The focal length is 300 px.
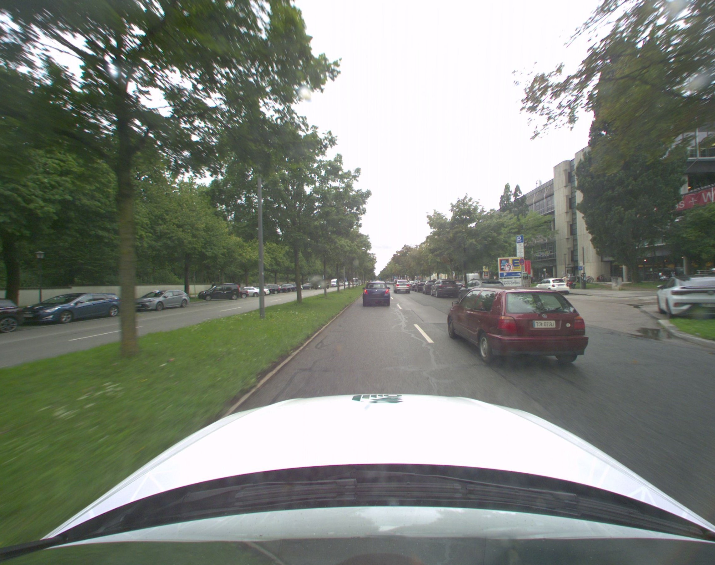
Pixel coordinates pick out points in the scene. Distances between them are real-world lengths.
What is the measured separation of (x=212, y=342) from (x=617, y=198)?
114ft

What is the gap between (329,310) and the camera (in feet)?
46.1

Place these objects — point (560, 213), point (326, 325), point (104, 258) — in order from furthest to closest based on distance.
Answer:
point (560, 213) > point (104, 258) > point (326, 325)

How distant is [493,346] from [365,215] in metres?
14.7

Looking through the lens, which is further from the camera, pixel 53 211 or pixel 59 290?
pixel 59 290

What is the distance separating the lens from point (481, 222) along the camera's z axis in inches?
1072

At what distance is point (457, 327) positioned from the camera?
289 inches

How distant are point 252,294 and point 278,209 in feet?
98.7

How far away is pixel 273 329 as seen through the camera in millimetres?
8706

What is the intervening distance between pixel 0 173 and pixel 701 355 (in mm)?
11993

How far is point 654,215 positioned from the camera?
2550cm

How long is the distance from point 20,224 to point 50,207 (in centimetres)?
143

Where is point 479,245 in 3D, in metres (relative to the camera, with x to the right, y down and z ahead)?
(9.67, -2.86, 23.40)

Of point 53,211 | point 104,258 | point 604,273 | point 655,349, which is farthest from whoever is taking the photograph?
point 604,273

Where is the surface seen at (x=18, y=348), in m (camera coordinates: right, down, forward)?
(-9.35, 1.81, 8.94)

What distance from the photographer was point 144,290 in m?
42.8

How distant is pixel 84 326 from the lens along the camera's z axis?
1447 centimetres

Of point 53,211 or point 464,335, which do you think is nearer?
point 464,335

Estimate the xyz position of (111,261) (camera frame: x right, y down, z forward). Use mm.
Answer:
(-27730, -2386, 35857)

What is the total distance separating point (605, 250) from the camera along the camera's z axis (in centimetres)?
3038

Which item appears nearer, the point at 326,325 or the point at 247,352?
the point at 247,352

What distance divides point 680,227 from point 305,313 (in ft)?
109

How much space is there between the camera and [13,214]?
14156 mm
